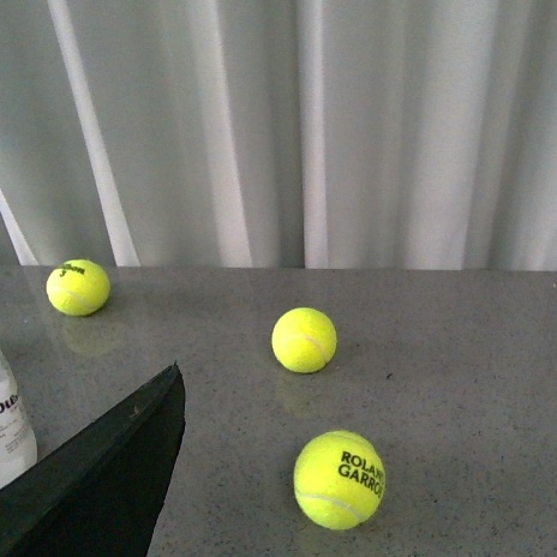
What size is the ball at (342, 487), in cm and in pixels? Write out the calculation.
True span ≈ 6.6 cm
Opposite edges: (317, 437), (360, 522)
Span in the image = sqrt((360 - 317)^2 + (522 - 437)^2) = 95 px
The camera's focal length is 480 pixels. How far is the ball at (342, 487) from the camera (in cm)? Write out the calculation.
Distance from the camera = focal length * true span / span in the image = 480 * 6.6 / 95 = 33.3 cm
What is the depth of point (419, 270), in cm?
71.4
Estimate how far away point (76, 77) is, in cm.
54.9
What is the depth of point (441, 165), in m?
0.631
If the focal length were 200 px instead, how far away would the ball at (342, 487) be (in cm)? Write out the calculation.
Distance from the camera = focal length * true span / span in the image = 200 * 6.6 / 95 = 13.9 cm
